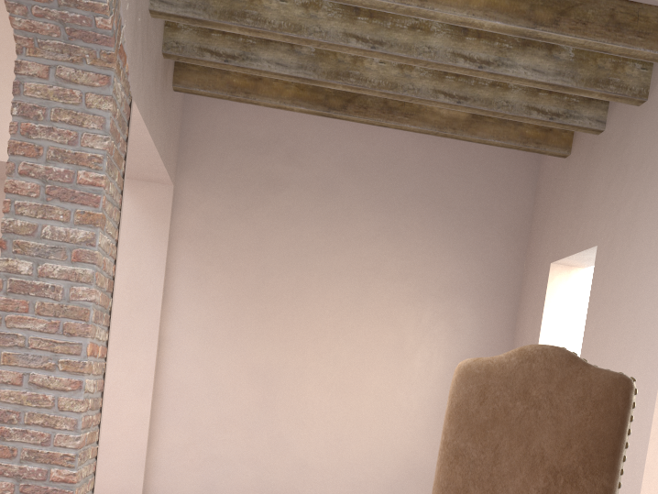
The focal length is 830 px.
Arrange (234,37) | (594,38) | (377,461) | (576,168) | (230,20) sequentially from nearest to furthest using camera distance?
(594,38), (230,20), (234,37), (576,168), (377,461)

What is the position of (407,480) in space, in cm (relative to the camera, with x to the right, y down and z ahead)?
(57, 167, 587)

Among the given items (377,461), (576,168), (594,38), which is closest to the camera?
(594,38)

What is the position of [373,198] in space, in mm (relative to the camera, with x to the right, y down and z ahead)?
(315, -323, 6147)

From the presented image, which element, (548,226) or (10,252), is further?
(548,226)

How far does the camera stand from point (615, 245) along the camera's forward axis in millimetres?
4581

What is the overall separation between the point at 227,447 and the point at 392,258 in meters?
1.79

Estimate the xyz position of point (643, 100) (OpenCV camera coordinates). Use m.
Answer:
(1.62, -0.73, 4.59)

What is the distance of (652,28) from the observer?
4047mm

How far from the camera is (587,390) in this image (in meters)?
1.98

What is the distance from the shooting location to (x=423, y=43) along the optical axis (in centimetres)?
451

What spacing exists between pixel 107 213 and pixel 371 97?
7.50 feet

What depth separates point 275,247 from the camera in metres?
6.04

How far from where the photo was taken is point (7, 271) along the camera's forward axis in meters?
3.59

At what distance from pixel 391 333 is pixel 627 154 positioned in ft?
6.77

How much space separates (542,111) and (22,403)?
3.28m

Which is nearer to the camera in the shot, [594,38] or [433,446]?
[594,38]

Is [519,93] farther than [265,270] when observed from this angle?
No

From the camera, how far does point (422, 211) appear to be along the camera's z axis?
6.16 m

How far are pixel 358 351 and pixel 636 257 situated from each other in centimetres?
227

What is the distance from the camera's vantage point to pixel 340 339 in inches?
236

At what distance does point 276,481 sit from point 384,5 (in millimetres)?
3267

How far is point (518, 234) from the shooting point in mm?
6199
